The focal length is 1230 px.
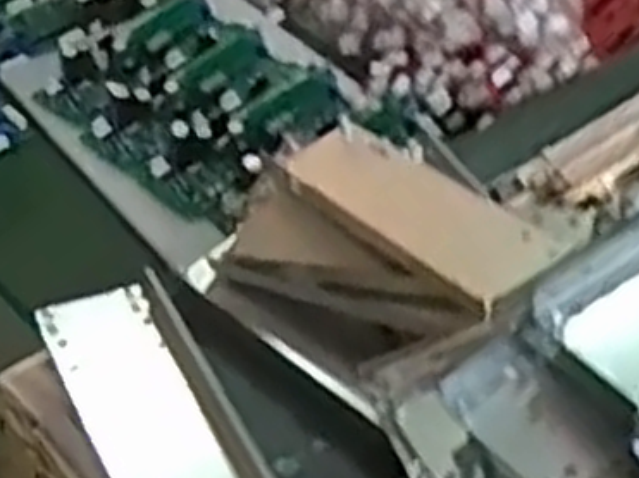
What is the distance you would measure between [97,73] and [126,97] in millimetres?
47

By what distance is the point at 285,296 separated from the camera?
67.8 cm

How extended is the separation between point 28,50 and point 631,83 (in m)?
0.451

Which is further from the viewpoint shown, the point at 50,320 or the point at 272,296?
the point at 272,296

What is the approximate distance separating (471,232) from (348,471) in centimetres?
13.8

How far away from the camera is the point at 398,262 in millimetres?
667

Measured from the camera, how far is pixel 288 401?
2.169 feet

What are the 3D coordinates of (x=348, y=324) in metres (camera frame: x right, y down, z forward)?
(0.013, 0.045, 0.666)

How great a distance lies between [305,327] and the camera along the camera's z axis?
0.685 meters

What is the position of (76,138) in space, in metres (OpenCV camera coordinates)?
(-0.177, -0.074, 0.889)

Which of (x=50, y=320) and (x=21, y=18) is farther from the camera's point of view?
(x=21, y=18)

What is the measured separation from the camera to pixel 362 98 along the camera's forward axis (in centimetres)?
92.6

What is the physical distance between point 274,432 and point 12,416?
0.136m

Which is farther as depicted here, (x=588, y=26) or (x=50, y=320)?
(x=588, y=26)

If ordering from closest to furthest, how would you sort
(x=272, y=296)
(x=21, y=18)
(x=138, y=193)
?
(x=272, y=296) → (x=138, y=193) → (x=21, y=18)

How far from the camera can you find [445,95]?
930 millimetres

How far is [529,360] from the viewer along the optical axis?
55.2 cm

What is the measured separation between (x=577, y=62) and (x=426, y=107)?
0.107 meters

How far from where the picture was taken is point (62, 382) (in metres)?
0.612

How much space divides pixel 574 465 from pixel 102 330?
23.8 cm

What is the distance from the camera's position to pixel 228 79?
91.8 cm

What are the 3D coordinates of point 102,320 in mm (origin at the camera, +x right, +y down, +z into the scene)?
(-112, 43, 634)

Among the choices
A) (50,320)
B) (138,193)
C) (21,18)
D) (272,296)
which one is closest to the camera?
(50,320)
